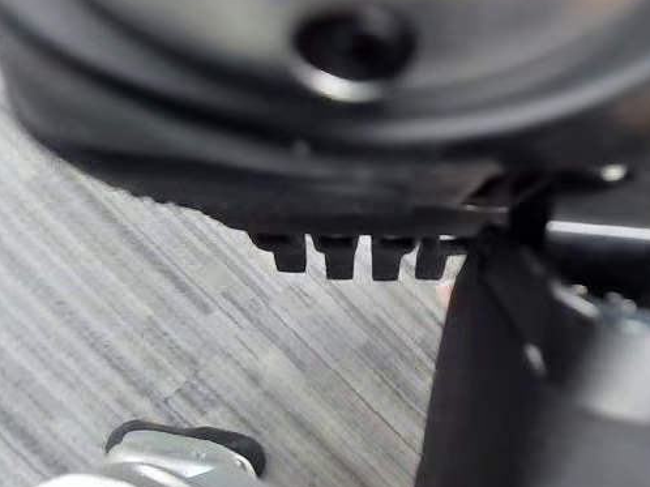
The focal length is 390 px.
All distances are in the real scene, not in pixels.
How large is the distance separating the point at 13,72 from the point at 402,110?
0.046 meters

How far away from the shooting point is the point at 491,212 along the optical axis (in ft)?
0.219

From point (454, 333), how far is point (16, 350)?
2.091 feet

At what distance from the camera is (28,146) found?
0.613 meters

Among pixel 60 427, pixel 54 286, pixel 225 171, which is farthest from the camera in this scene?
pixel 54 286

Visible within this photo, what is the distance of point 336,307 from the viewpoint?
652 millimetres

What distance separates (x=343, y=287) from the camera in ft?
2.185

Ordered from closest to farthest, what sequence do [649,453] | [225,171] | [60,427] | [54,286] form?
[649,453], [225,171], [60,427], [54,286]

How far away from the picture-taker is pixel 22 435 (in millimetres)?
505

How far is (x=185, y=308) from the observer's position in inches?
23.45

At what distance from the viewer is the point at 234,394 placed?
0.574 m

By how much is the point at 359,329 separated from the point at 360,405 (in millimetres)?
125

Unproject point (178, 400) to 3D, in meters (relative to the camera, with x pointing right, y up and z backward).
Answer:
(-0.207, -0.223, -0.556)

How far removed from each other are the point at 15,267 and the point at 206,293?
0.239m

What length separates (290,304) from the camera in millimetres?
635

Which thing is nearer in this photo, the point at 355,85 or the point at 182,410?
the point at 355,85

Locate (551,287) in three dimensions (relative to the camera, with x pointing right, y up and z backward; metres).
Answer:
(0.027, -0.005, -0.043)

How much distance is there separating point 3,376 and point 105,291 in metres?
0.152

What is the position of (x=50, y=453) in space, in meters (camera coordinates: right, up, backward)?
(-0.347, -0.268, -0.506)

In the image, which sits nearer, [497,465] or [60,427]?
[497,465]

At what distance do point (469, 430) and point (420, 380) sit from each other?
651 millimetres

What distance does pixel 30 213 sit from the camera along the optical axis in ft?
1.928

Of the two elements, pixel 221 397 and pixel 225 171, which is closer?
pixel 225 171
